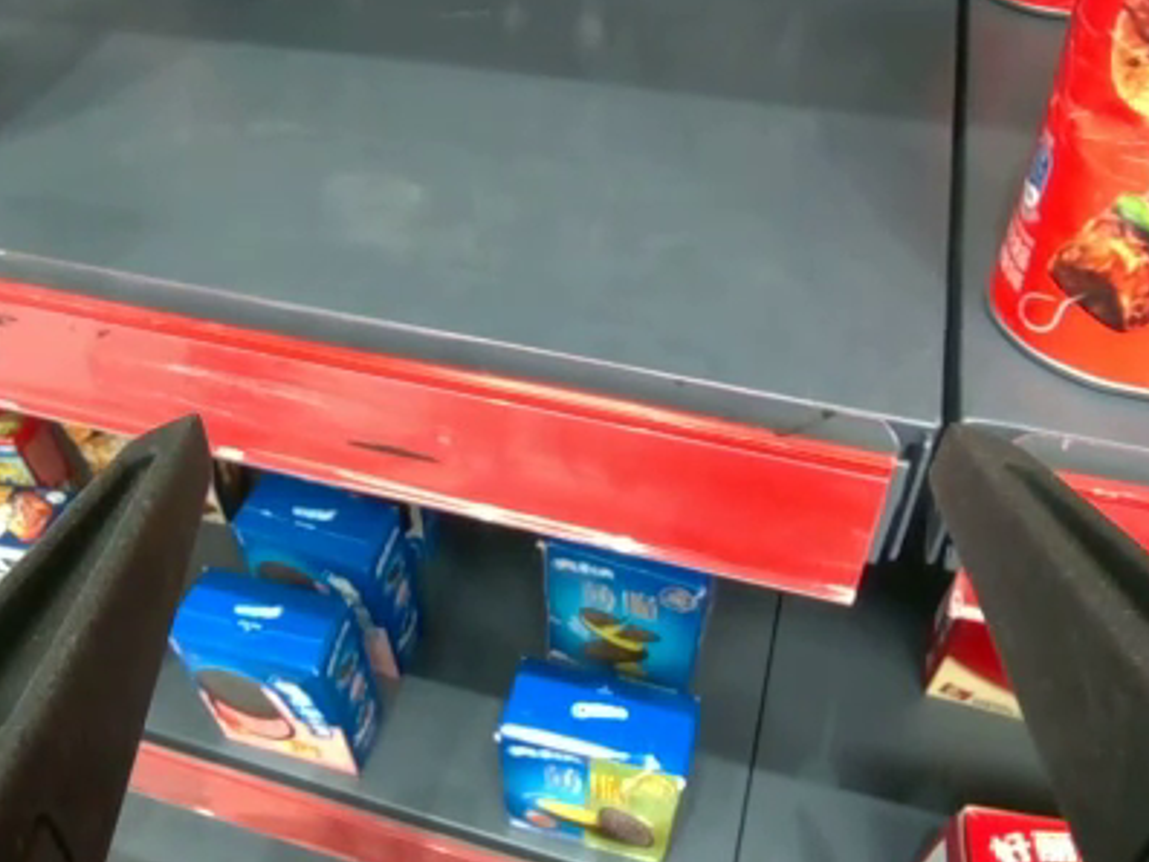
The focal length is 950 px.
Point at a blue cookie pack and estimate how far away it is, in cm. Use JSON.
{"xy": [594, 736], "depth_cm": 49.7}
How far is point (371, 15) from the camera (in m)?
0.38
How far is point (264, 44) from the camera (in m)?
0.37
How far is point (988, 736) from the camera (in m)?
0.62
